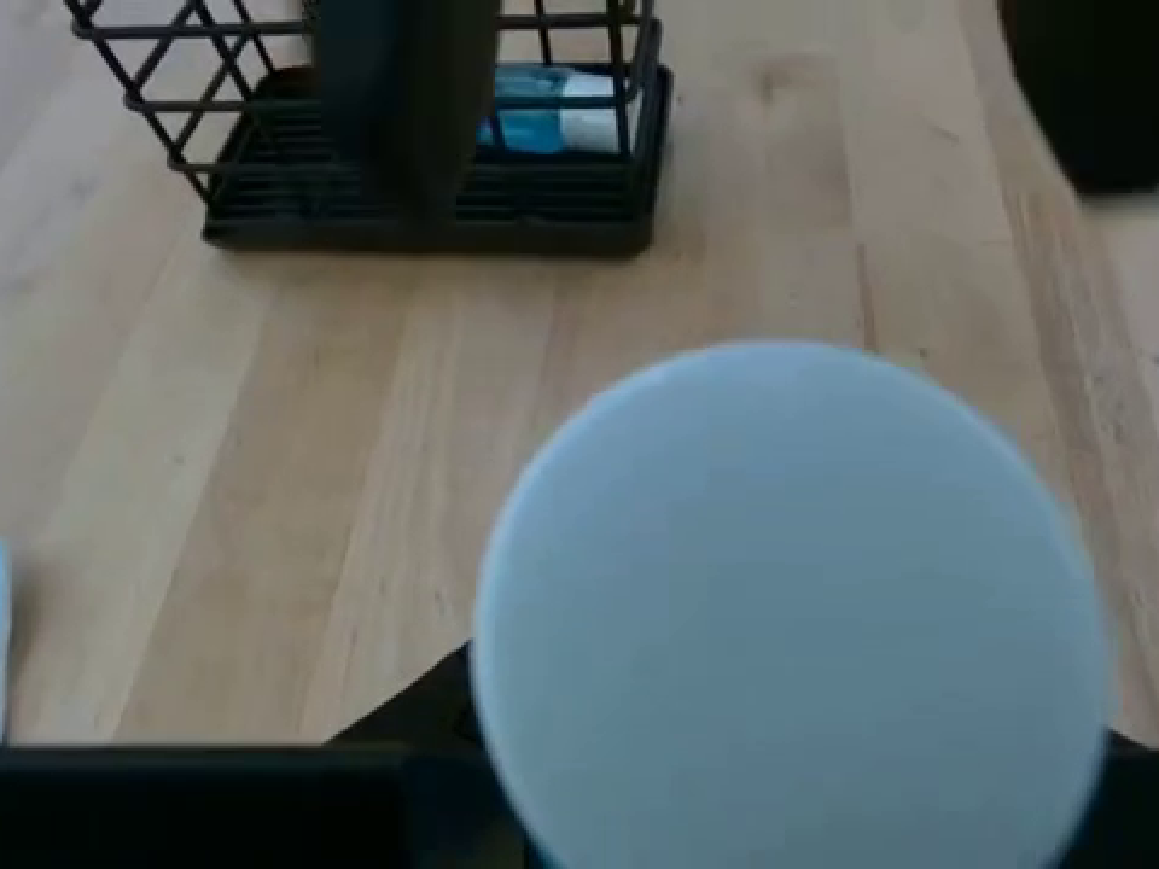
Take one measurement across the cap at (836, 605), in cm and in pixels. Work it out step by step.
Real span: about 3.8 cm
Edge pixels: (476, 605), (1102, 605)
Apparent span = 1102 - 476 = 626 px
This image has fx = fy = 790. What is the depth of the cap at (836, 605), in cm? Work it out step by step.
Distance from the camera = focal length * real span / apparent span = 790 * 3.8 / 626 = 4.8 cm
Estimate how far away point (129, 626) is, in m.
0.20
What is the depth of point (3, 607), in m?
0.20
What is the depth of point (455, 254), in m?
0.26
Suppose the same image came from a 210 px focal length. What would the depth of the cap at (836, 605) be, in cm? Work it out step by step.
Distance from the camera = focal length * real span / apparent span = 210 * 3.8 / 626 = 1.3 cm
